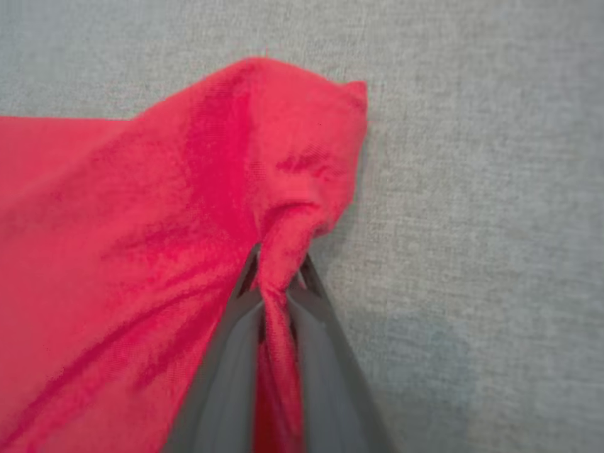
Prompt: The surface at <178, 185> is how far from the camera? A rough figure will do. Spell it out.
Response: eleven centimetres

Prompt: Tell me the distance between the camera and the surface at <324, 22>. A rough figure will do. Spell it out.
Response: fourteen centimetres

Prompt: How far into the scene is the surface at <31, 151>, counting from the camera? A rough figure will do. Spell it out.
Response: fourteen centimetres

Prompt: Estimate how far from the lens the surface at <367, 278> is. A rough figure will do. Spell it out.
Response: eleven centimetres

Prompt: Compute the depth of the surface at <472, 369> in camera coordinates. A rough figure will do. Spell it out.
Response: ten centimetres

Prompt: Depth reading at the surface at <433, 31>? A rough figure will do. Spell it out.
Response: thirteen centimetres

